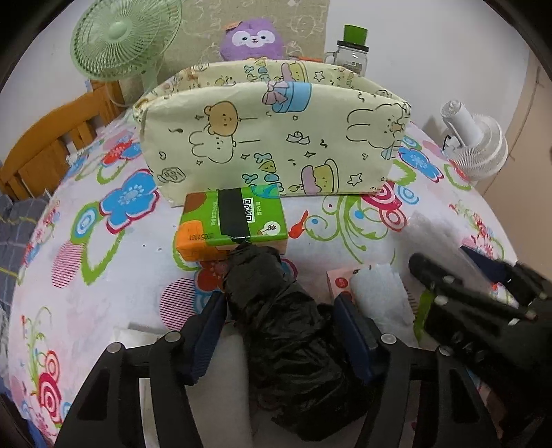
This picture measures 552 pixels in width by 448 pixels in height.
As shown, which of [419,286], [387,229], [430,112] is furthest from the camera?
[430,112]

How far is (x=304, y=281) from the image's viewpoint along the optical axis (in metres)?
0.14

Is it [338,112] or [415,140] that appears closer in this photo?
[338,112]

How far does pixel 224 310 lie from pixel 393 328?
3.57 inches

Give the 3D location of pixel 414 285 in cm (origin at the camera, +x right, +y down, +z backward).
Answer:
(10.5, 3.4, -13.7)

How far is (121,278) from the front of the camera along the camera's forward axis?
131 mm

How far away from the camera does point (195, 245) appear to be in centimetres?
12.4

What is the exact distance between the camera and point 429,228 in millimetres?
169

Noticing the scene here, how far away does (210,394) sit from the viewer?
0.08 metres

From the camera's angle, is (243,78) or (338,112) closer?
(338,112)

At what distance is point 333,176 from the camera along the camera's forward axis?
0.521ft

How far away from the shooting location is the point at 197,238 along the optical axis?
0.12m

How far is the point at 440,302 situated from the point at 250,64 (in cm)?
27.8

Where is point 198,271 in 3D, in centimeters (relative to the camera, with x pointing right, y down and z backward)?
(-5.5, 2.1, -13.9)

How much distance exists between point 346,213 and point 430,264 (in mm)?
83

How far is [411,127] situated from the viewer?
0.32m

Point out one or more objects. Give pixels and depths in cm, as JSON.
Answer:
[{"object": "fabric bin", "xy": [276, 138], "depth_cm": 12.6}, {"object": "counter", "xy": [104, 276], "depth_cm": 13.0}, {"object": "green tissue pack", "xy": [235, 221], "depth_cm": 13.3}]

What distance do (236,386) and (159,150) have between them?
14.7 centimetres
